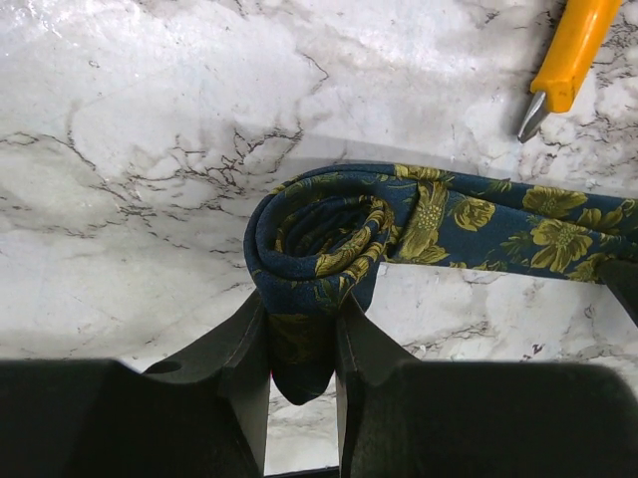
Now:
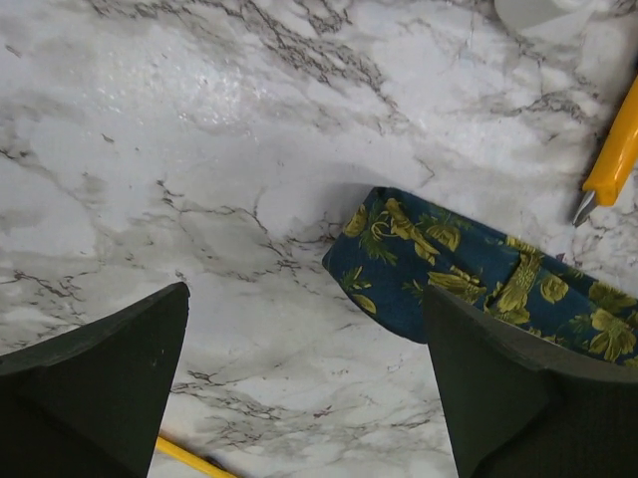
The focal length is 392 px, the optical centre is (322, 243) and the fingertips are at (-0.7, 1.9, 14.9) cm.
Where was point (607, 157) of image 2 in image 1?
[561, 44]
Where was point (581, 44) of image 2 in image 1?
out of view
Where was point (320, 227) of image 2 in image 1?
[173, 158]
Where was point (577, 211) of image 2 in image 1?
[524, 121]
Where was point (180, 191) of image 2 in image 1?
out of view
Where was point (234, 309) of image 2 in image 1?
[72, 275]
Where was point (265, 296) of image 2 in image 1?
[113, 255]
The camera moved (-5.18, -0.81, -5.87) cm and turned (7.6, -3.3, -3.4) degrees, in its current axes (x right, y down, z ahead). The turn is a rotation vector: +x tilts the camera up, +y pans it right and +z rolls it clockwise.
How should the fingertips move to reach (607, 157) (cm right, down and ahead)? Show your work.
Same point in image 1: (561, 44)
Lens distortion: small
Corrected for the turn = (561, 44) rotated by (-7.6, 3.3, 3.4) degrees = (589, 114)
Parallax in y = 114 - 157 = -43 px
Pixels from centre = 114 - 243 = -129 px
Depth = (focal length * move down - pixels from centre * move ahead) / parallax = (392 * (-0.81) - (-129) * (-5.87)) / (-43) = (-317.52 - 757.23) / (-43) = -1074.75 / (-43) = 25.0 cm
Right of the camera: about 18.4 cm
Down from the camera: about -5.6 cm
From the fingertips = (right, down, depth) - fingertips = (18.4, -5.6, 25.0) - (-0.7, 1.9, 14.9) = (19.1, -7.5, 10.1) cm
Between the fingers? no
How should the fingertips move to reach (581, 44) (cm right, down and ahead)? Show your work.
Same point in image 1: out of view, so can't triangulate
Depth by eye: about 23.3 cm
Right of the camera: about 15.6 cm
Down from the camera: about -12.0 cm
From the fingertips = (right, down, depth) - fingertips = (15.6, -12.0, 23.3) - (-0.7, 1.9, 14.9) = (16.3, -13.9, 8.4) cm
Between the fingers? no
